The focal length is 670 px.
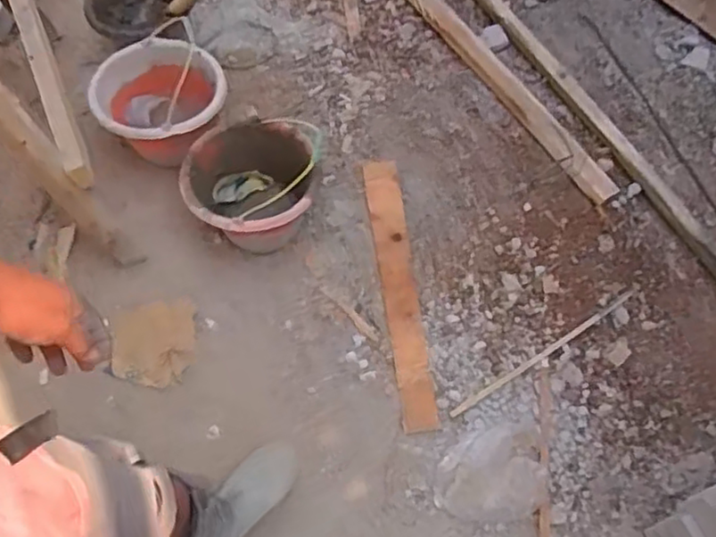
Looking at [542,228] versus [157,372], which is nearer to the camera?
[157,372]

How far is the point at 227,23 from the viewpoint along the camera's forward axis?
196.0 cm

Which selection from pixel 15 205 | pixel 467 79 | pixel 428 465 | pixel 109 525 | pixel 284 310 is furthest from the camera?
pixel 467 79

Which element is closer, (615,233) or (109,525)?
(109,525)

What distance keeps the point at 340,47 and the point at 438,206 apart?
0.604 meters

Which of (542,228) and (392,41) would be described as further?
(392,41)

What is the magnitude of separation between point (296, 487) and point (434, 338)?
17.34 inches

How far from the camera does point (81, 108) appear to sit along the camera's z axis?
5.856 feet

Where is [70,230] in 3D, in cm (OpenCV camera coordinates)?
(-69.7, -9.2, 162.3)

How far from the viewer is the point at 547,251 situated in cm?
164.1

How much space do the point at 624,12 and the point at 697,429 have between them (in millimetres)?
1308

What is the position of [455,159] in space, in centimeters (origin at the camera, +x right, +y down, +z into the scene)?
(25.4, -28.5, 175.1)

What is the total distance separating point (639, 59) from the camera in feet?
6.475

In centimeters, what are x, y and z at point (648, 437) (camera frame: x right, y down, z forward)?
(62.8, 36.5, 144.8)

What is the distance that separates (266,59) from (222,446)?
43.40 inches

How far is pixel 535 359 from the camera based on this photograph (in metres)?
1.495

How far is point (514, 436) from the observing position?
140.5cm

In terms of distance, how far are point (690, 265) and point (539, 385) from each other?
0.514 m

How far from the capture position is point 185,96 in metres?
1.658

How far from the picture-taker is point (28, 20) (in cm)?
144.1

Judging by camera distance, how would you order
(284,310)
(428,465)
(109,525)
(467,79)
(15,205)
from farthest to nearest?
(467,79) > (15,205) > (284,310) > (428,465) > (109,525)

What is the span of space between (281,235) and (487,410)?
0.625m

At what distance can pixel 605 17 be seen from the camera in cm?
206.7
